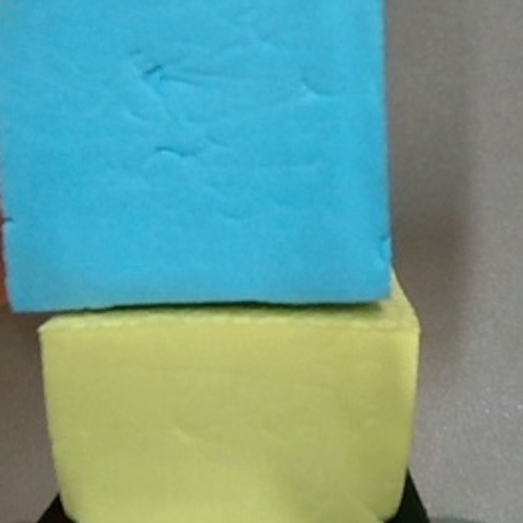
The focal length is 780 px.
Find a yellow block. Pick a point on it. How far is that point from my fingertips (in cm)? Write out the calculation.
Where the fingertips would meet: pixel (245, 474), depth ≈ 16.4 cm
Yellow block: pixel (232, 444), depth ≈ 11.6 cm
Forward = object depth − fingertip depth = 11.6 − 16.4 = -4.8 cm
Right of the fingertips ≈ 0.1 cm
Down from the fingertips ≈ -2.2 cm
Straight-line distance = √(forward² + right² + down²) = √((-4.8)² + 0.1² + (-2.2)²) = 5.3 cm
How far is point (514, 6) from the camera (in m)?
0.167
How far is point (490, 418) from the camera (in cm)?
18.0
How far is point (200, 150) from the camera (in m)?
0.113
